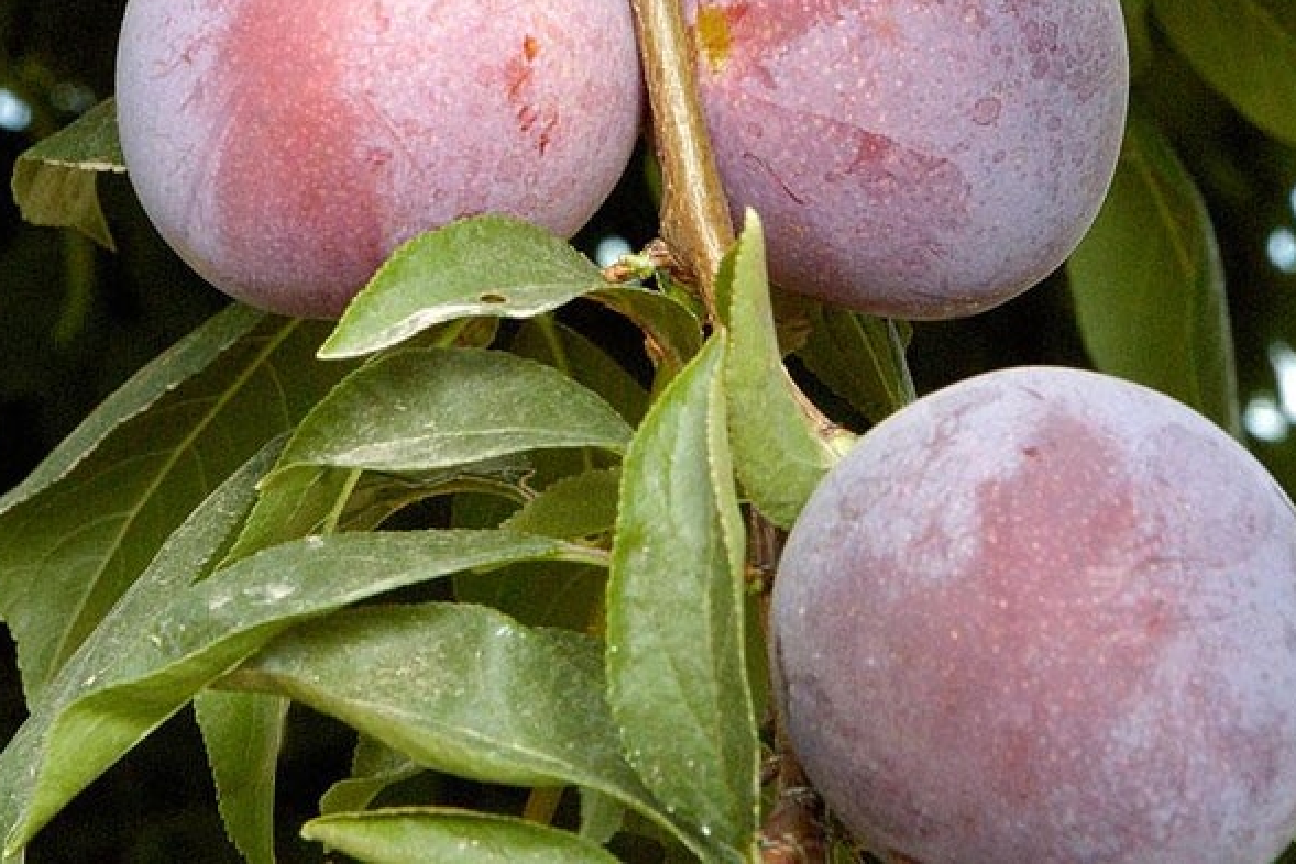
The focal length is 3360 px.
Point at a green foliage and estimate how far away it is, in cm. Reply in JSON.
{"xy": [685, 616], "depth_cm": 28.6}
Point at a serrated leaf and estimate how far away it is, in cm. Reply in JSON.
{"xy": [232, 640], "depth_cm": 29.7}
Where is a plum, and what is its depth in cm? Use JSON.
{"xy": [366, 56], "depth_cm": 32.5}
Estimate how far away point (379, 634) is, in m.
0.31
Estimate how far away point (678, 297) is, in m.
0.33
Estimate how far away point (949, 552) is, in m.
0.29
